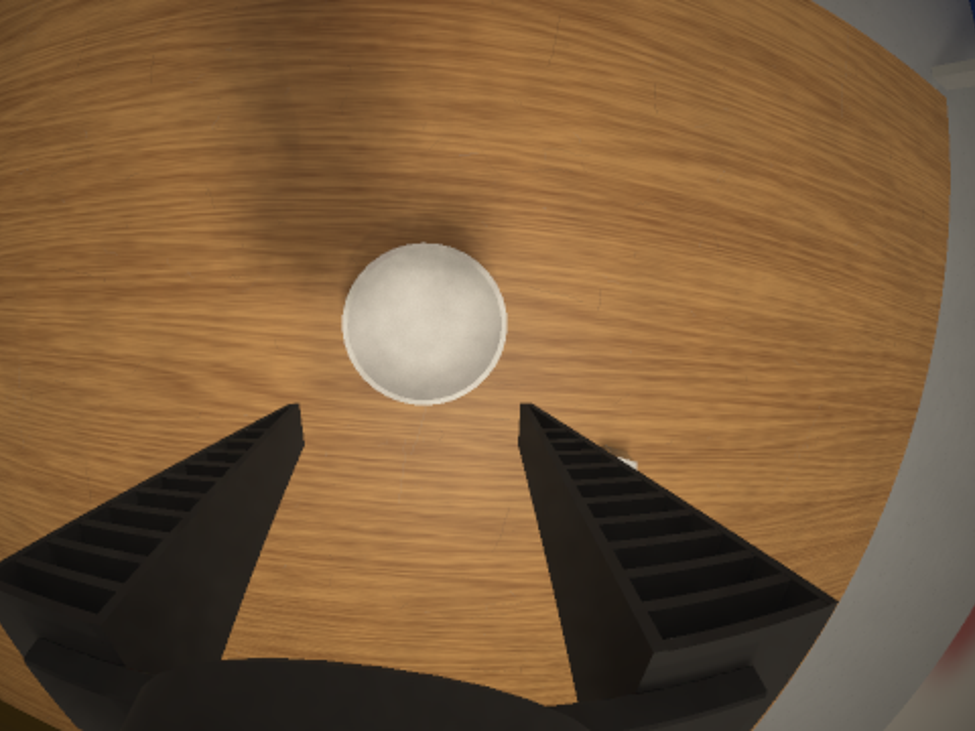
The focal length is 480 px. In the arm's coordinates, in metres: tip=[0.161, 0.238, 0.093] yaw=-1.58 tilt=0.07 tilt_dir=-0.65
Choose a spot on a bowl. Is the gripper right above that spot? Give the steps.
Bowl: pixel (425, 323)
Going straight down, the gripper lands at: (413, 337)
Offset right in the image ≈ 0.007 m
Offset up in the image ≈ 0.007 m
Image right, in the arm's axes = (cos(yaw), sin(yaw)) = (cos(-1.58), sin(-1.58)) = (-0.009, -1.000)
Image up, in the arm's axes = (-sin(yaw), cos(yaw)) = (1.000, -0.009)
Move = offset right × image right + offset up × image up = 0.007 × (-0.009, -1.000) + 0.007 × (1.000, -0.009) = (0.007, -0.007) m
Target = tip + move = (0.161, 0.238) + (0.007, -0.007) = (0.168, 0.231) m
Distance to move = √(0.007² + (-0.007)²) = 0.010 m
Lined up (within 0.02 m)? 0.010 < 0.02, so yes
